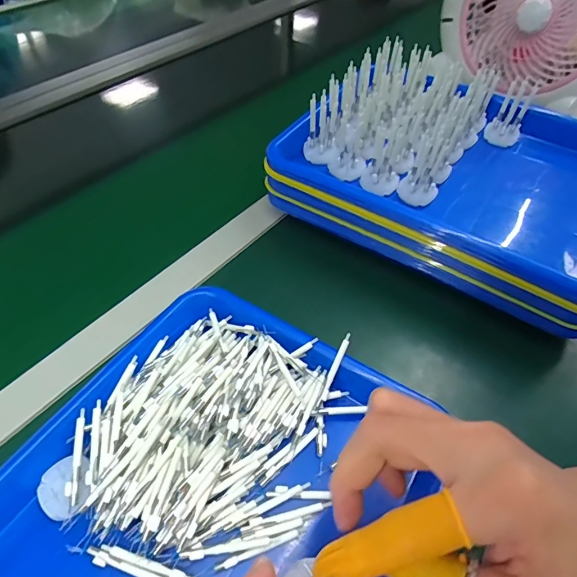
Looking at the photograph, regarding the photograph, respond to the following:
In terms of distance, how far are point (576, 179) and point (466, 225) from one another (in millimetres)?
143

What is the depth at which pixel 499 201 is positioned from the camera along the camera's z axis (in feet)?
1.287

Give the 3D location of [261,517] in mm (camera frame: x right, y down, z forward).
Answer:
(-17, 146, 261)

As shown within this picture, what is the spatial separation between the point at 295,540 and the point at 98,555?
0.391 feet

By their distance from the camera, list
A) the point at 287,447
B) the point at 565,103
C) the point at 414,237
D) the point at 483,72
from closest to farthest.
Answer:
the point at 287,447
the point at 414,237
the point at 483,72
the point at 565,103

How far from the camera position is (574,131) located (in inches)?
16.63

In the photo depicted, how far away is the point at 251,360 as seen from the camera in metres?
0.309

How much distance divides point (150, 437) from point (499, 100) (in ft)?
1.521

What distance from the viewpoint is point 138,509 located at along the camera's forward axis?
25.1cm

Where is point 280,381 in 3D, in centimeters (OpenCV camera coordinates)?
(-0.6, 7.1, 31.3)

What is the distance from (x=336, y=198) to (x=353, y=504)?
0.266m

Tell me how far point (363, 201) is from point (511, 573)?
282mm

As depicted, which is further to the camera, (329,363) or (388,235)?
(388,235)

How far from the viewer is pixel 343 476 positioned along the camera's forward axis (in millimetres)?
183

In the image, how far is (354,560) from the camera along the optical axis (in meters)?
0.159

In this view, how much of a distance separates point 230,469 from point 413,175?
0.980 ft

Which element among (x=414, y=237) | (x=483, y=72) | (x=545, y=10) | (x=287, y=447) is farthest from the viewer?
(x=545, y=10)

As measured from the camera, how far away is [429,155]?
1.216 ft

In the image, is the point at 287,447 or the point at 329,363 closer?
the point at 287,447

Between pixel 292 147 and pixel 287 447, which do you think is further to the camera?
pixel 292 147

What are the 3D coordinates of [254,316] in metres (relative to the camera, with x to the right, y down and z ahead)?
(-0.029, 0.023, 0.344)

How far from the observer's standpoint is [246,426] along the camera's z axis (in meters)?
0.287

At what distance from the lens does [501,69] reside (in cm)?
52.2
